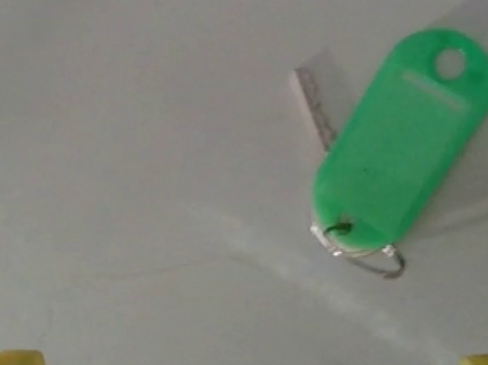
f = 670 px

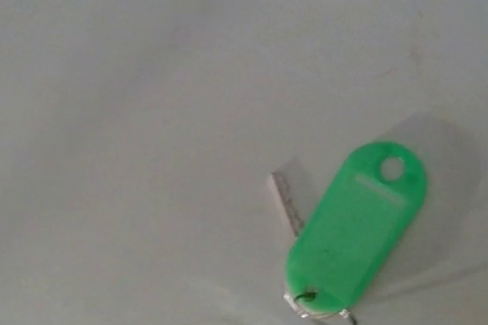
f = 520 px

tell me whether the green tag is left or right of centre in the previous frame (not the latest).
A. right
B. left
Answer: A
